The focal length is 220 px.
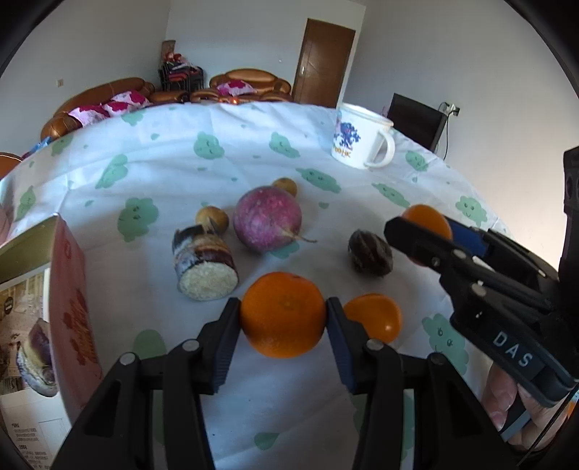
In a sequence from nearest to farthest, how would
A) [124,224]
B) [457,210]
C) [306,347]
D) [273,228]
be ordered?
[306,347], [273,228], [124,224], [457,210]

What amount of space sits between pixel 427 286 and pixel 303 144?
0.985 ft

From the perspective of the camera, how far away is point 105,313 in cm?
11.1

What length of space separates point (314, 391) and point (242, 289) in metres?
0.08

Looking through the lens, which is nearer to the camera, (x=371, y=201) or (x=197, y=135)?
(x=371, y=201)

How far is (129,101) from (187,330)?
295.2cm

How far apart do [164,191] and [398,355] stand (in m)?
0.24

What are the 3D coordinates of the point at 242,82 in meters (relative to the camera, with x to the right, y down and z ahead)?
(-0.623, -2.515, 2.637)

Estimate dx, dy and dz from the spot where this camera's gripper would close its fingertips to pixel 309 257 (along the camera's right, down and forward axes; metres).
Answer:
(0.022, -0.026, 0.049)

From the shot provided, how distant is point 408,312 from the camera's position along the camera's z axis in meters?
0.15

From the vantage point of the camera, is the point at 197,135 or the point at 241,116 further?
the point at 241,116

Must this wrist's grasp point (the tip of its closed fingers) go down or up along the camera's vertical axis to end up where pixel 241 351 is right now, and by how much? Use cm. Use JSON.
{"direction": "down", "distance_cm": 2.7}

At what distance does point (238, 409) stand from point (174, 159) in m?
0.29

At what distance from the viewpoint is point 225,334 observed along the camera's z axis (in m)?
0.09

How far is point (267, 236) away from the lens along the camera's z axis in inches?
5.88

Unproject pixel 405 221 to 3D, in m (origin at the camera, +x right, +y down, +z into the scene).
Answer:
(0.067, -0.014, 0.106)

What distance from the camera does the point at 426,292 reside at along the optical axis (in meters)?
0.17

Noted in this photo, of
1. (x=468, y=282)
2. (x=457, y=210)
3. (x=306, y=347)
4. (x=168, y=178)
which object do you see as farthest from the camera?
(x=457, y=210)

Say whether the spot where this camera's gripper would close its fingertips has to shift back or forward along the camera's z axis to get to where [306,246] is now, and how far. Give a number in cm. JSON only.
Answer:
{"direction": "forward", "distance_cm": 5.8}

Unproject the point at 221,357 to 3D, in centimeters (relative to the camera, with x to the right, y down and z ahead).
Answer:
(-2.4, 4.3, 7.6)

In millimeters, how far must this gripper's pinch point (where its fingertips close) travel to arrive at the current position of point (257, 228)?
53

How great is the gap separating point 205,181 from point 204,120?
14.0cm

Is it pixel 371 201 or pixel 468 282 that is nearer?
pixel 468 282

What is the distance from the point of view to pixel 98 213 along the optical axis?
171mm

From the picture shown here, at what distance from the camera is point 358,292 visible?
163 millimetres

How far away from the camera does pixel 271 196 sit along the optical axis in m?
0.15

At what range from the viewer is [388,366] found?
0.06 m
